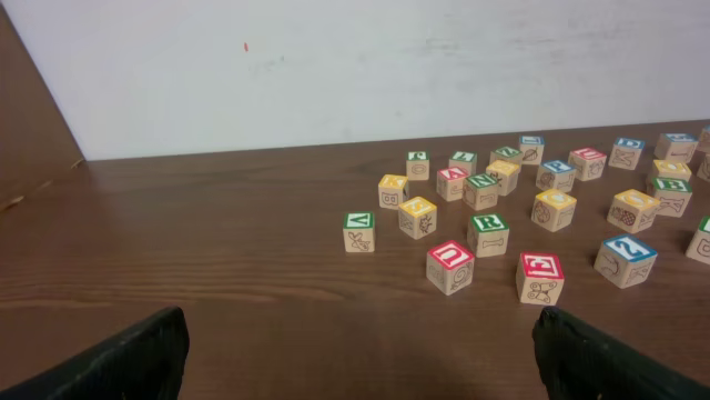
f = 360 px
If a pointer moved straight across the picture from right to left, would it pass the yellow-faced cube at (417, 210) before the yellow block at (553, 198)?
no

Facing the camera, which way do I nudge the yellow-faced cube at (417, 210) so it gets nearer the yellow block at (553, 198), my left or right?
left

